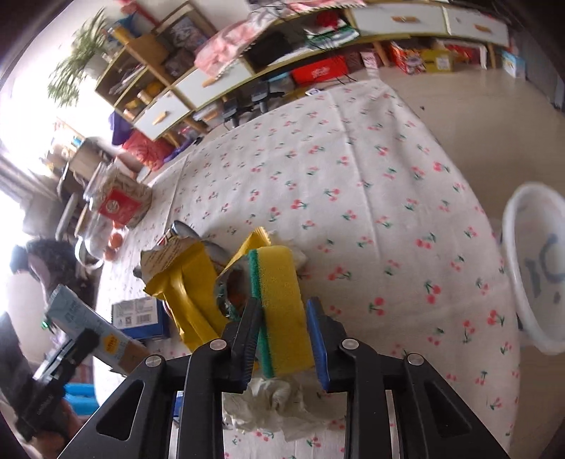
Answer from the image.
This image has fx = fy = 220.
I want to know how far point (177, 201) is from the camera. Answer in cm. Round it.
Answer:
34 centimeters
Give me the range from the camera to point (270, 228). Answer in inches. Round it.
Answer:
9 inches
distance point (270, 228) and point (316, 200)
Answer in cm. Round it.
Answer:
6 centimeters
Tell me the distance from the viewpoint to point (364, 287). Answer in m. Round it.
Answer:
0.16 meters
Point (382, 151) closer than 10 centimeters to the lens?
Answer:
nope
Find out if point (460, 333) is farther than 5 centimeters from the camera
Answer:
yep
